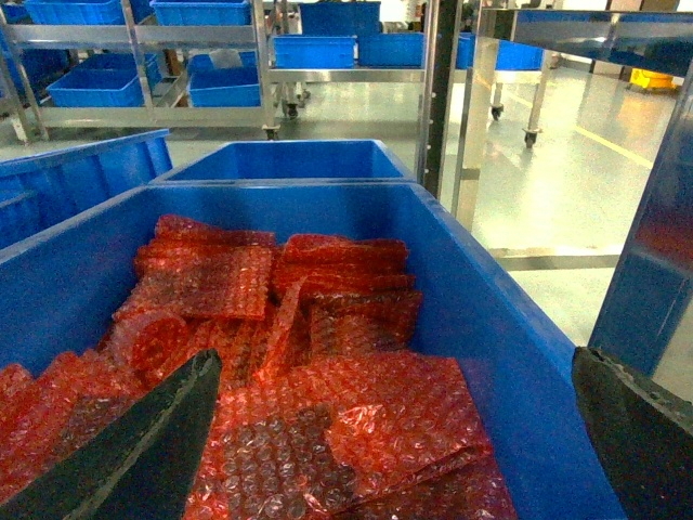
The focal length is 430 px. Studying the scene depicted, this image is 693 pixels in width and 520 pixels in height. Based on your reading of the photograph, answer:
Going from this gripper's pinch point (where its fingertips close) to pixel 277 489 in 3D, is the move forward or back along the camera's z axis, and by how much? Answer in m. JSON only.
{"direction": "forward", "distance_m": 0.116}

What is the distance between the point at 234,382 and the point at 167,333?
7.2 centimetres

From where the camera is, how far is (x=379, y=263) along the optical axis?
1.552ft

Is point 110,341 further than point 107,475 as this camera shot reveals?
Yes

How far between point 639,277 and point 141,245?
47.0 centimetres

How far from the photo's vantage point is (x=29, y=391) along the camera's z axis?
0.839 ft

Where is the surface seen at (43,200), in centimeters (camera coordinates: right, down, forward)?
(-40.1, -9.0, 56.0)

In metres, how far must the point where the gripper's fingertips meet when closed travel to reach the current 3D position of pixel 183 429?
0.046

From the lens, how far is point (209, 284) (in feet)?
1.393

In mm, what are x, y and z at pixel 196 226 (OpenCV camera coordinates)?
(-182, -50, 502)

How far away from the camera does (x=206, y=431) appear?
0.094 metres

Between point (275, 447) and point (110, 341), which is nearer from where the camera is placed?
point (275, 447)

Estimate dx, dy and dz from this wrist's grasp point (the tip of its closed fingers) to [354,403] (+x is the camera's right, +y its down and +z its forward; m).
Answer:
(-0.009, 0.058, 0.162)

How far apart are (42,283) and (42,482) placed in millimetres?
335

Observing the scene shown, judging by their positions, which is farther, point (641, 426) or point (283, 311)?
point (283, 311)

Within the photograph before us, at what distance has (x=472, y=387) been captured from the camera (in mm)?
289

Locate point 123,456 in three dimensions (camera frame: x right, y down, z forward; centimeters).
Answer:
(-3.5, 2.9, 6.6)

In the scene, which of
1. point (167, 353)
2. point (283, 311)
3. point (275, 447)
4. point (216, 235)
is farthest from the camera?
point (216, 235)

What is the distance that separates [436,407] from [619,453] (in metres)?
0.180

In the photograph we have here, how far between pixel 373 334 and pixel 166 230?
269 mm

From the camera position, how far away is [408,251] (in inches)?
18.78

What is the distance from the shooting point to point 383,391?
10.62 inches

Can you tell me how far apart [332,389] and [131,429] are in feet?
0.697

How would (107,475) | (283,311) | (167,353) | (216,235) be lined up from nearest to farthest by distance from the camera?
(107,475) → (167,353) → (283,311) → (216,235)

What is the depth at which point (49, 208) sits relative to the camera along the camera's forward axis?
1.865 ft

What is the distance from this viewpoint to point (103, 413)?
252 millimetres

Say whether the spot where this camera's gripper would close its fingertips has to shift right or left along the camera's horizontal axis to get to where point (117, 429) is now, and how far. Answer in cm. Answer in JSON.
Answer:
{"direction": "left", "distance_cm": 4.8}
